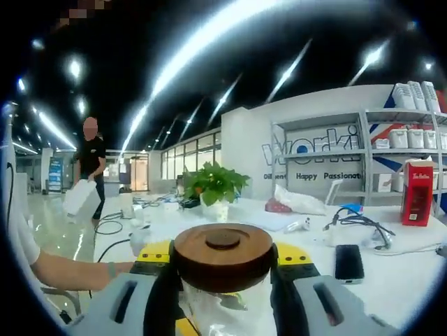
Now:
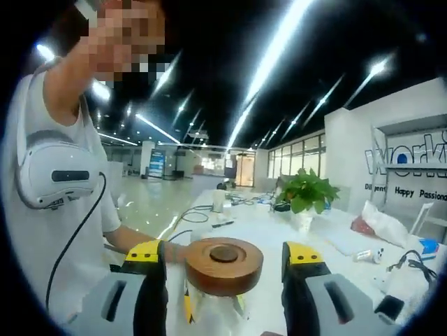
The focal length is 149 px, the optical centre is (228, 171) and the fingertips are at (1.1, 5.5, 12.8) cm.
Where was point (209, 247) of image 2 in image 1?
[203, 236]
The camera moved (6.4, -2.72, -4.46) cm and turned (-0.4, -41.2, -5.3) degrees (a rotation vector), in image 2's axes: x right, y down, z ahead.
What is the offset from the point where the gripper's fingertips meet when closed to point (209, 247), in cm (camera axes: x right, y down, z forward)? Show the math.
In image 1: (203, 236)
Lens distortion: small
Without the rotation = (203, 236) rotated by (0.4, 41.2, 5.3) degrees = (312, 246)
Disparity in x = 312 - 209 = 103 px
Pixels from centre = 312 - 228 = 84 px
Depth = (focal length · move right - pixels from centre · move ahead) / disparity = (149 · 6.4 - 84 · (-4.46)) / 103 = (953.6 - (-374.64)) / 103 = 1328.24 / 103 = 12.9 cm
Right of the camera ≈ -1.8 cm
Down from the camera ≈ 7.3 cm
Offset = (right, down, depth) - fingertips = (-1.8, 7.3, 12.9) - (1.1, 5.5, 12.8) = (-2.9, 1.8, 0.1) cm
Is that point where the fingertips would close? maybe
